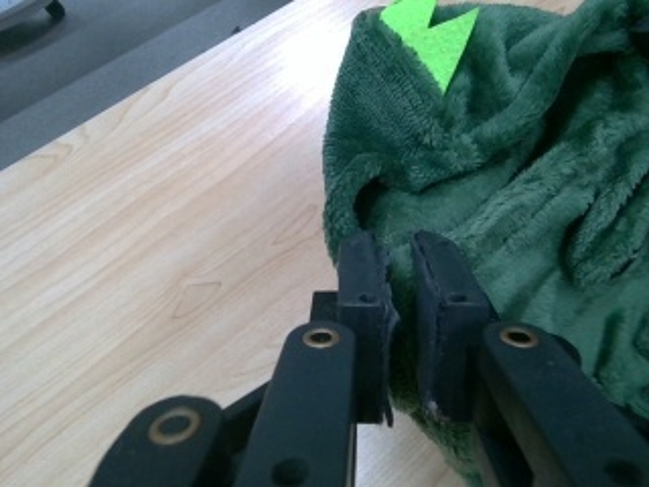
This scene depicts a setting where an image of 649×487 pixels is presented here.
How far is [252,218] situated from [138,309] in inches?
3.24

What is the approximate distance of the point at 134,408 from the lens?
0.730 ft

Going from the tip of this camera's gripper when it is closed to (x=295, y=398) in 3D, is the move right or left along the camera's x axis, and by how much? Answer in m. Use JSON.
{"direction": "left", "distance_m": 0.020}

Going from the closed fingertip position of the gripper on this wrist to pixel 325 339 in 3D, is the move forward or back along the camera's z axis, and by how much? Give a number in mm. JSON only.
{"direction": "back", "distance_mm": 42}

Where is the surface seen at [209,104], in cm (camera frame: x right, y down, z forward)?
(-8.4, -10.3, 33.1)

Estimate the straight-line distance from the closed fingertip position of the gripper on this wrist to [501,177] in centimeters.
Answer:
4.3

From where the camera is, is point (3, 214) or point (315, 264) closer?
point (315, 264)

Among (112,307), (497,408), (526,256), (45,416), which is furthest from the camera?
(112,307)

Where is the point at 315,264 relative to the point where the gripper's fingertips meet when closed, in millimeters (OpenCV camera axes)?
(-21, 5, 138)

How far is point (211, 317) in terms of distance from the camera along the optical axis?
0.796ft

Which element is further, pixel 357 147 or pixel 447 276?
pixel 357 147

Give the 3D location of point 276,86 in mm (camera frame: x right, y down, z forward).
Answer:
(-35, -118, 333)

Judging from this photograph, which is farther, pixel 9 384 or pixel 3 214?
pixel 3 214

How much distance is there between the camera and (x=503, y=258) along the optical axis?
4.19 inches

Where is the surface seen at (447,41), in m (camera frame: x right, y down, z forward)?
(0.034, -0.057, 0.121)

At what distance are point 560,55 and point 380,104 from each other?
5.1 centimetres

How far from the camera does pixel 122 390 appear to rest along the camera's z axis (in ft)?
0.749

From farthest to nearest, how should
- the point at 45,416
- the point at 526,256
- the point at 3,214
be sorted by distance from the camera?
the point at 3,214 > the point at 45,416 > the point at 526,256

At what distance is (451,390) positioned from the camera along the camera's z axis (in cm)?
7.7

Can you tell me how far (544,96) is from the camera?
0.381 ft

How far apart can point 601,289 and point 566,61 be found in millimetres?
68

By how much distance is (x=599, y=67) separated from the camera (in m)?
0.136

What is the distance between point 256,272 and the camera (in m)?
0.253

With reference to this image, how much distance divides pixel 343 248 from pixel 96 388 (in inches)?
7.79

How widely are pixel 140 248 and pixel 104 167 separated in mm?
79

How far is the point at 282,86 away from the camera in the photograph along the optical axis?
13.09 inches

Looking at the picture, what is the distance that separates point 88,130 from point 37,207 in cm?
6.9
